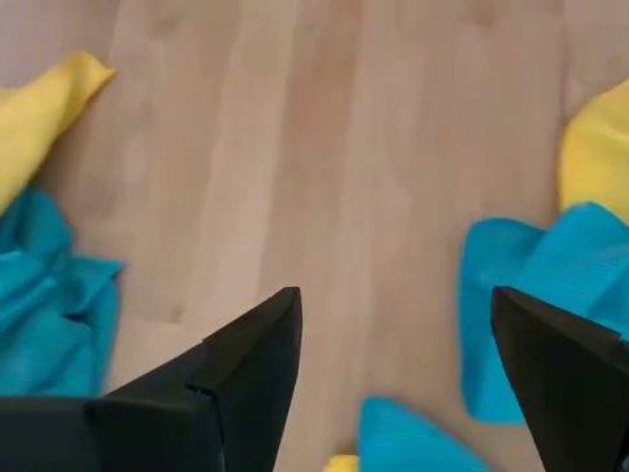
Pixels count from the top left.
what depth is the spot at pixel (484, 172) at
(in m) Answer: Approximately 0.269m.
what depth is the spot at pixel (156, 198) at
(in m) Answer: Approximately 0.305m.
what depth is the spot at pixel (275, 346) at
(in m) Answer: Approximately 0.085m.
what depth is the spot at pixel (202, 308) at
(in m) Answer: Approximately 0.283m.
